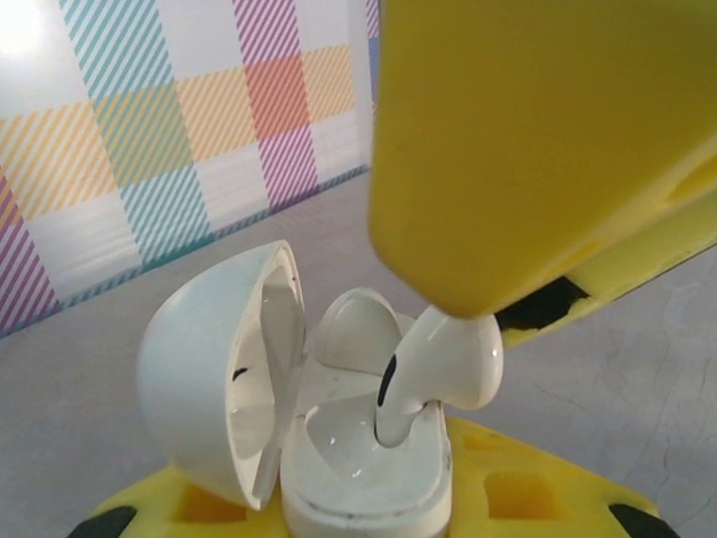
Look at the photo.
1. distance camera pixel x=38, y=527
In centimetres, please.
29 cm
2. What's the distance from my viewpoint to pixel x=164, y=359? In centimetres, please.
6 cm
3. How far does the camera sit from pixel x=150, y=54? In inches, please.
20 in
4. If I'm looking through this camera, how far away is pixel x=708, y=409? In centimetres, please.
33 cm
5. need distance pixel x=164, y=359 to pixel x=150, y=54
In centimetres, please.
53 cm
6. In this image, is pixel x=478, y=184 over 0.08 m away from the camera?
no
